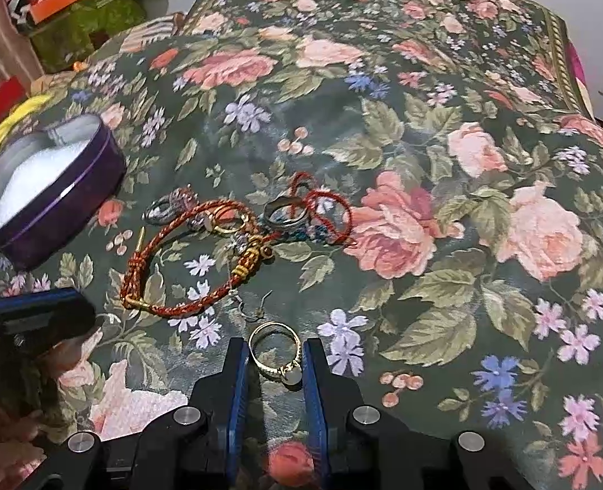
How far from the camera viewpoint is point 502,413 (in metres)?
0.08

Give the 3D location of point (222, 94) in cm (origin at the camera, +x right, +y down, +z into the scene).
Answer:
(-4.6, -9.3, 19.3)

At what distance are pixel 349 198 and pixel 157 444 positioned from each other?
13.6 cm

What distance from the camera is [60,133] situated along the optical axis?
191mm

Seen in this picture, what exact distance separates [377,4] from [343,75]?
40.9 cm

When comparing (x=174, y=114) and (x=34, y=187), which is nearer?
(x=34, y=187)

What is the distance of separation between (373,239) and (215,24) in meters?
0.48

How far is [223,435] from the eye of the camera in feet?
0.23

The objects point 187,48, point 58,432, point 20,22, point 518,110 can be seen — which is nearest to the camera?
point 58,432

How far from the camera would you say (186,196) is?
178 mm

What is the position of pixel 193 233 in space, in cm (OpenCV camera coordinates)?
(-5.3, -0.6, 16.6)

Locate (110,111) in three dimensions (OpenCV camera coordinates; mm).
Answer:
(-154, -113, 237)

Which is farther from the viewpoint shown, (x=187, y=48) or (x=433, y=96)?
(x=187, y=48)

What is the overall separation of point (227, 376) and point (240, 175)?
0.12 metres

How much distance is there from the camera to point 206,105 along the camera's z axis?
0.19 meters

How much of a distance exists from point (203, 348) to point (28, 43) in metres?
1.91

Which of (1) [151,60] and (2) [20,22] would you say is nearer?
(1) [151,60]

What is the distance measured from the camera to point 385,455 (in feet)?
0.20

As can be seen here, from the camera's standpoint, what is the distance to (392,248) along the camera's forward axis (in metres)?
0.15

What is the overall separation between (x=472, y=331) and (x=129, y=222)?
0.557 ft

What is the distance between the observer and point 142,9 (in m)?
1.33

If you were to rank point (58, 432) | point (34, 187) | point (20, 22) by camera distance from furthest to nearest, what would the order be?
point (20, 22) → point (34, 187) → point (58, 432)

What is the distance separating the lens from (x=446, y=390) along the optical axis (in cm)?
9.4
